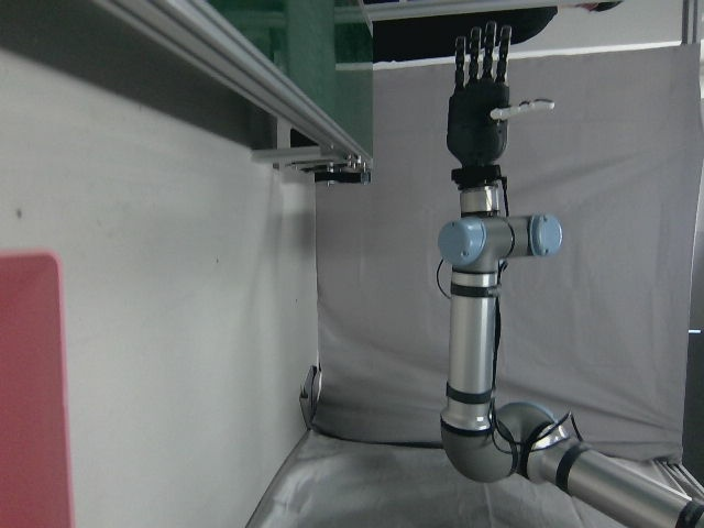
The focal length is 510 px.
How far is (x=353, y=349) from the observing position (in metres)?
1.392

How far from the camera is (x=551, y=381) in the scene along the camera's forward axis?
1.290 metres

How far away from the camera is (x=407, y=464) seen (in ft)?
4.002

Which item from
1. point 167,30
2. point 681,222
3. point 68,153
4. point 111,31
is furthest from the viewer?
point 681,222

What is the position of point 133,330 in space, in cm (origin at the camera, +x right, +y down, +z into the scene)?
(-25.4, 7.7, 58.4)

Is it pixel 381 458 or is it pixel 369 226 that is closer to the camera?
pixel 381 458

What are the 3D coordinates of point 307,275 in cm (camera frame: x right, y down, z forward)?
(-12.0, 3.1, 130.7)

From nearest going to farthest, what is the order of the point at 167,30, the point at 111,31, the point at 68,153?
1. the point at 167,30
2. the point at 68,153
3. the point at 111,31

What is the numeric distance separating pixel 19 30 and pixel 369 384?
114.8 centimetres

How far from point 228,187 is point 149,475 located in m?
0.441

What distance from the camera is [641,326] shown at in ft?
4.073

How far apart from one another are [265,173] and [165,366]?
47.5cm

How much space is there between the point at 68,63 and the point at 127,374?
32.8cm

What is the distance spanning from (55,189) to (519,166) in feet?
3.528

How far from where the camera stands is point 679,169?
120.1 cm

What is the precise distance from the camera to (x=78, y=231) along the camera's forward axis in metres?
0.496

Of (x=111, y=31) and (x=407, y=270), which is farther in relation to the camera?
(x=407, y=270)

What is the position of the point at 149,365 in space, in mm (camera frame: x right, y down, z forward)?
(-248, 124, 614)

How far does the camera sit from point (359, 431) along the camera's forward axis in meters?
1.360

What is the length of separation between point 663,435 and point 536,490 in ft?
1.293

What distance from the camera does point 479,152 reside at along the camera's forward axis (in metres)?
0.957

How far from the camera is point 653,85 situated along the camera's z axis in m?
1.196

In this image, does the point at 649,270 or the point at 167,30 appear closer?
the point at 167,30
